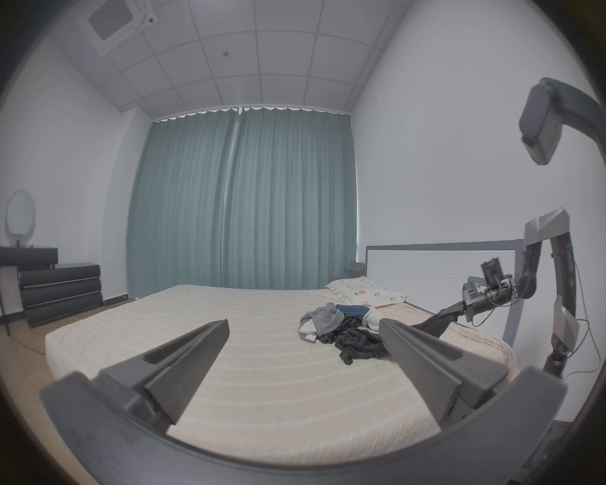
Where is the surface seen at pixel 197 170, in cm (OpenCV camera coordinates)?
(-142.5, -96.3, 187.3)

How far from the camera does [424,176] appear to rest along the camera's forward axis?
910mm

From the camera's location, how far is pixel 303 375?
45.1cm

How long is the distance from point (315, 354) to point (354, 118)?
108.82 inches

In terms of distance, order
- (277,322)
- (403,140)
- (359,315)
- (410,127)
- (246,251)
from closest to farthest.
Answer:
(359,315)
(277,322)
(410,127)
(403,140)
(246,251)

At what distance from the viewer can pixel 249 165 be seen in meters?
1.953

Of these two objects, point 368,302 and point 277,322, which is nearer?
point 277,322

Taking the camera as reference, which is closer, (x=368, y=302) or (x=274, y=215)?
(x=368, y=302)

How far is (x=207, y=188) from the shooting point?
1886 millimetres

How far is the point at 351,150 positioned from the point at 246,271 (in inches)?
86.58

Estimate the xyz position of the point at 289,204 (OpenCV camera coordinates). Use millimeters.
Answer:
(-161, -472, 1998)

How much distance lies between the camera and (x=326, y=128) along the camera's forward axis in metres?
2.097

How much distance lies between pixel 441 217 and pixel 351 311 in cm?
76.9

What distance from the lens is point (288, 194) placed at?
2.000 meters

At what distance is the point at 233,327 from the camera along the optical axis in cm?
76.1

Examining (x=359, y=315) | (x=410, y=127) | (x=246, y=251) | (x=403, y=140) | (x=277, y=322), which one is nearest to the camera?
(x=359, y=315)

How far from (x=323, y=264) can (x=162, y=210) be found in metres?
2.314

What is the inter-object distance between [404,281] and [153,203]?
10.093ft

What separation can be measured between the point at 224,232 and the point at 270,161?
1.089 m

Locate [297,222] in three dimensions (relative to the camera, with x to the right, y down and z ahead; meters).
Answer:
(-0.059, -0.243, 2.002)

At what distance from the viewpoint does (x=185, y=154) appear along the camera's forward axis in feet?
6.087

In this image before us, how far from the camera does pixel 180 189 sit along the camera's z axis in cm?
183.9

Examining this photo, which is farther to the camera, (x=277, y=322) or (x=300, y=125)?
(x=300, y=125)
